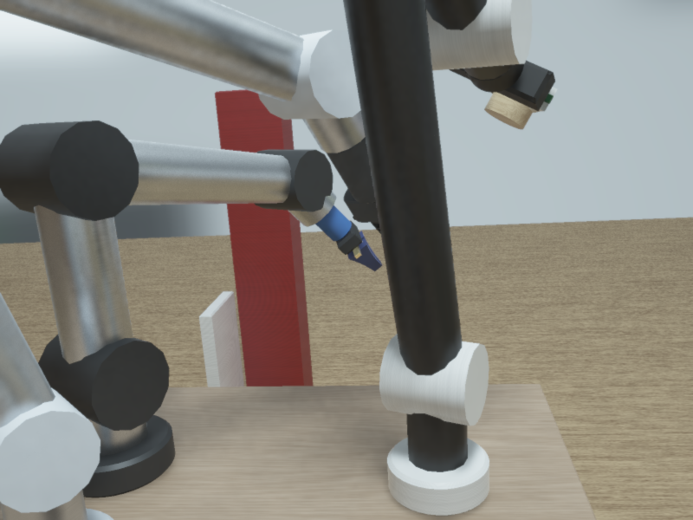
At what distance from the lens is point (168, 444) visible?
69.3cm

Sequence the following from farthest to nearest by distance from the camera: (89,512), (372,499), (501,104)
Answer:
(501,104), (372,499), (89,512)

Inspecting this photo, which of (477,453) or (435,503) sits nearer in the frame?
(435,503)

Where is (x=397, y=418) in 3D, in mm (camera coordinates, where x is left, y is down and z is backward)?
(-61, 191, -775)

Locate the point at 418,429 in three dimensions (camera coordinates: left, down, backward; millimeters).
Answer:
(-67, 157, -597)

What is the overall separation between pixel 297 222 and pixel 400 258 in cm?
136.6

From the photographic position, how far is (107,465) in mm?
646

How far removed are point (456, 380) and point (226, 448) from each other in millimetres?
310

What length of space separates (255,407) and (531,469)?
34.9cm

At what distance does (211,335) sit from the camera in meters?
1.662

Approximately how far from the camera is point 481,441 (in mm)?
712

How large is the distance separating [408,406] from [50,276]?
0.366 m

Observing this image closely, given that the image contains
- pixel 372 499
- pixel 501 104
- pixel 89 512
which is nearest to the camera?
pixel 89 512

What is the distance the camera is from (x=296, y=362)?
187.2cm

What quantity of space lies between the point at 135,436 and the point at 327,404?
0.801 feet

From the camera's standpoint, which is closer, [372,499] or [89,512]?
[89,512]

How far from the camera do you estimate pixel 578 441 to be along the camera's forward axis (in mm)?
1820

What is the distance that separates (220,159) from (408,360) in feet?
1.215

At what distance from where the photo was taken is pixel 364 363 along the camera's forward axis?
7.995 ft

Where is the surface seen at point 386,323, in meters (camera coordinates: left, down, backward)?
(-0.178, 0.281, -2.841)

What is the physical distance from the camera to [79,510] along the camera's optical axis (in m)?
0.522

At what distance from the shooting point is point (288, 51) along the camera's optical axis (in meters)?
0.563
